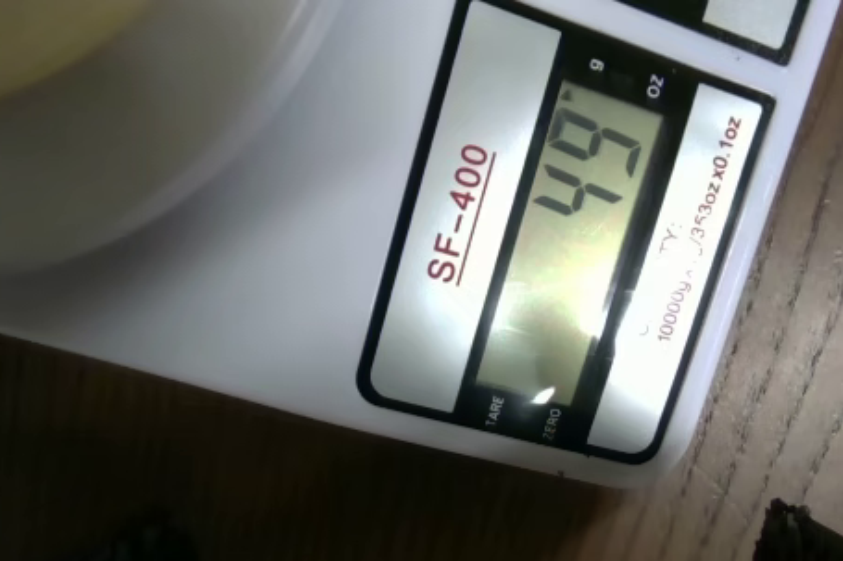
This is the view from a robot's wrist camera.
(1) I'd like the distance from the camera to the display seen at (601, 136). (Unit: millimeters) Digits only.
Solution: 100
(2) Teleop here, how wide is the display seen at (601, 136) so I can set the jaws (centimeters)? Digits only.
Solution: 1.8
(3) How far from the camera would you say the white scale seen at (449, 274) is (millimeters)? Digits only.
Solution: 99
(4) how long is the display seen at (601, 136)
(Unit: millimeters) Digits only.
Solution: 52
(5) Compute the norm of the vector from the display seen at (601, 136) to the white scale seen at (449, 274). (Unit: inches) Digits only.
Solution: 1.3
